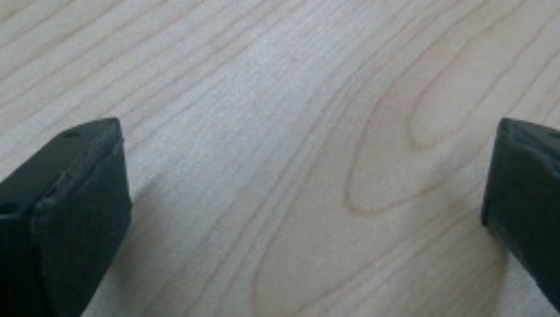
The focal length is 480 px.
Pick the farther one: pixel (145, 116) or pixel (36, 272). Format: JSON

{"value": "pixel (145, 116)"}

I'm checking: pixel (22, 88) further than 10 inches from the camera? Format: JSON

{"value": false}

please estimate depth for pixel (521, 99)
Report lengths in inches. Format: JSON

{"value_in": 4.6}

How far does pixel (143, 149) lie from the point of view of this shot? Report lengths in inches. Format: JSON

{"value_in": 4.2}

How far away does pixel (434, 296) sit from the point where this was shot? Report lengths in inches. Format: JSON

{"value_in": 3.8}

Report the depth value at pixel (333, 99). Report lengths in inches. Format: JSON

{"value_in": 4.5}

